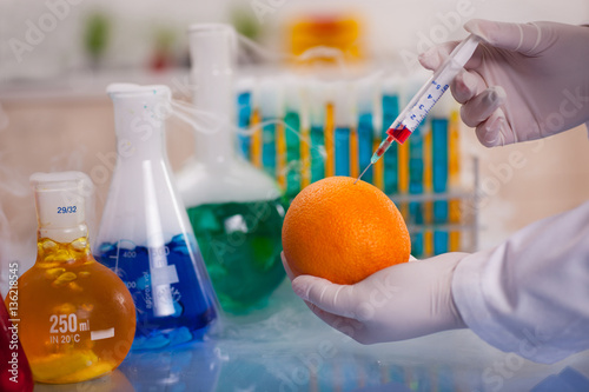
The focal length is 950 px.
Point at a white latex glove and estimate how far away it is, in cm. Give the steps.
Position in the image: (386, 300)
Endpoints: (306, 303), (450, 296)
Size in the image = sqrt((450 - 306)^2 + (303 - 296)^2) = 144 px
Physical size: about 9.1 cm
Depth = focal length * physical size / size in the image = 950 * 9.1 / 144 = 60.0 cm
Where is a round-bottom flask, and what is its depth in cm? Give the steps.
Position in the image: (70, 292)
Endpoints: (55, 174), (81, 379)
Size in the image = sqrt((81 - 55)^2 + (379 - 174)^2) = 207 px
Physical size: about 13.0 cm
Depth = focal length * physical size / size in the image = 950 * 13.0 / 207 = 59.7 cm
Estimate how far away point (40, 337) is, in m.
0.591
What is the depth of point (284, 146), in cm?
89.4
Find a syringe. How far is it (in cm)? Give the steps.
Position in the image: (425, 98)
Endpoints: (355, 183), (476, 35)
Size in the image = sqrt((476 - 355)^2 + (183 - 35)^2) = 191 px
Physical size: about 13.2 cm
Depth = focal length * physical size / size in the image = 950 * 13.2 / 191 = 65.7 cm
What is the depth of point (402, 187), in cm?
88.9
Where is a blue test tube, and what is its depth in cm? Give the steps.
Position in the image: (439, 180)
Endpoints: (438, 118), (439, 253)
Size in the image = sqrt((439 - 438)^2 + (253 - 118)^2) = 135 px
Physical size: about 12.6 cm
Depth = focal length * physical size / size in the image = 950 * 12.6 / 135 = 88.7 cm
